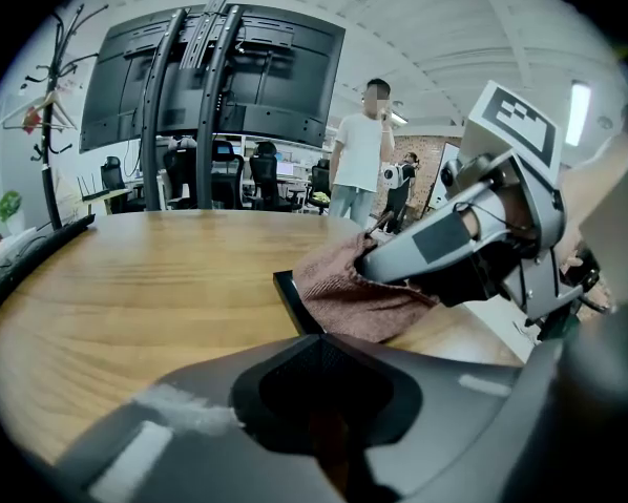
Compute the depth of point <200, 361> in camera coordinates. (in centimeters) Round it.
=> About 8 centimeters.
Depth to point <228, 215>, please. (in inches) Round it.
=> About 14 inches.
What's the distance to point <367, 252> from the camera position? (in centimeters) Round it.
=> About 10 centimeters.
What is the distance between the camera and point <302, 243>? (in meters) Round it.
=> About 0.29 meters.
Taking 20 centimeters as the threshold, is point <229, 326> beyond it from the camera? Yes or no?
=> No.
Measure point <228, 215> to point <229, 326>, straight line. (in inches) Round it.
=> About 13 inches.
